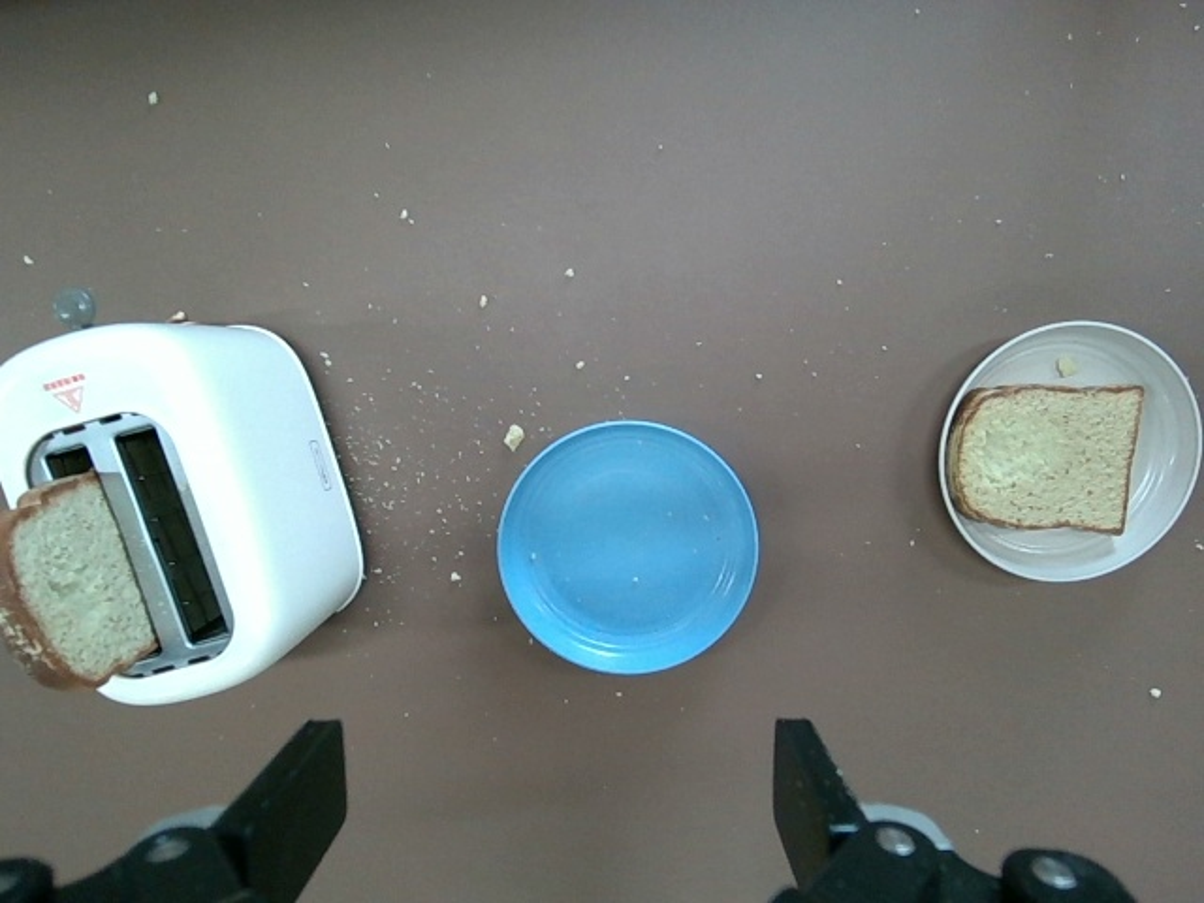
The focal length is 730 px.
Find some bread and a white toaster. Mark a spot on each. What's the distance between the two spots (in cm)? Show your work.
Bread: at (1039, 452), depth ≈ 53.9 cm
White toaster: at (198, 427), depth ≈ 40.5 cm
Offset in the image plane ≈ 55.1 cm
Depth offset = 53.9 − 40.5 = 13.4 cm
Distance = √(offset in the image plane² + depth offset²) = √(55.1² + 13.4²) = 56.7 cm
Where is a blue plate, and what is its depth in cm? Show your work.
Location: (629, 525)
Edges: (499, 547), (757, 547)
Apparent size = 757 − 499 = 258 px
True size ≈ 19.6 cm
Distance from the camera = focal length × true size ÷ apparent size = 730 × 19.6 ÷ 258 = 55.5 cm
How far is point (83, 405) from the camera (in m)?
0.399
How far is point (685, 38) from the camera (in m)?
0.525
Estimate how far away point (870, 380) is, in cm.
55.7
